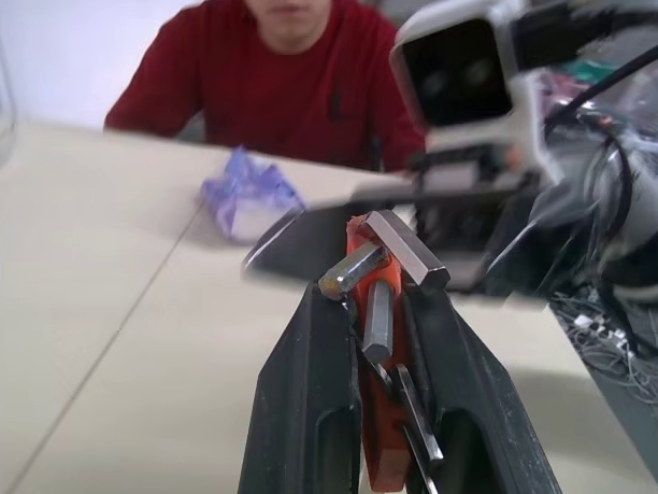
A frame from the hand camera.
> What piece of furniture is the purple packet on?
Table
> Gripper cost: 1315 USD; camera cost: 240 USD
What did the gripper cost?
1315 USD
> In three-dimensional space, how far apart are the spot at 378,460 and the hex key at 402,251 (cm)? A rough figure will do.
4 cm.
> ok so the spot at 400,68 and the hex key at 402,251, which one is further away from the camera in this shot
The spot at 400,68.
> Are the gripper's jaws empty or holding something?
Holding something
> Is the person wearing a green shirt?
No, it's red
